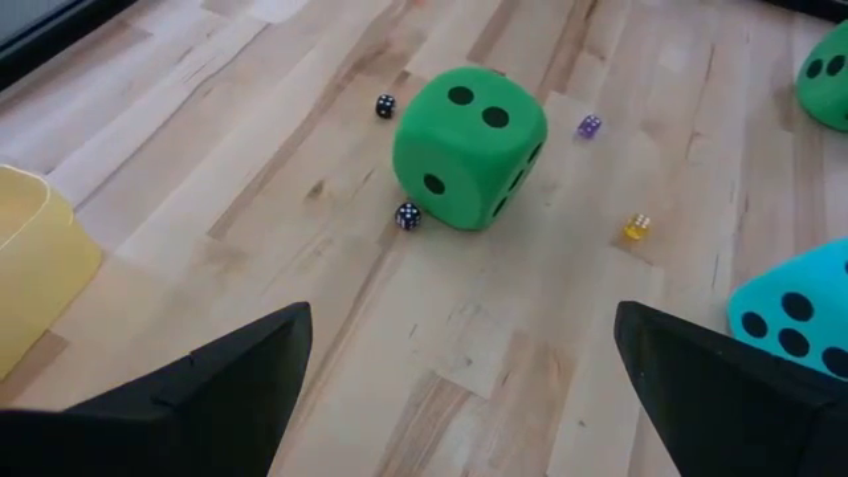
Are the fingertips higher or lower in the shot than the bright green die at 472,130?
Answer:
Lower
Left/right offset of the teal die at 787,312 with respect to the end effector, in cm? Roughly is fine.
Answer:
Right 20 centimetres
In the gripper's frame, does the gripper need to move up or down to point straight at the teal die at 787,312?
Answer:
Down
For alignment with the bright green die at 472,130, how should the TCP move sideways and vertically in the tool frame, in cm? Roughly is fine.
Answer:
Right 2 centimetres; up 3 centimetres
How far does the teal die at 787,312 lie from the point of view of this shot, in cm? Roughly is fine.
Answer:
Roughly 25 centimetres
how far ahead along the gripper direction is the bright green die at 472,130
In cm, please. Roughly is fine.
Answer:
Roughly 17 centimetres
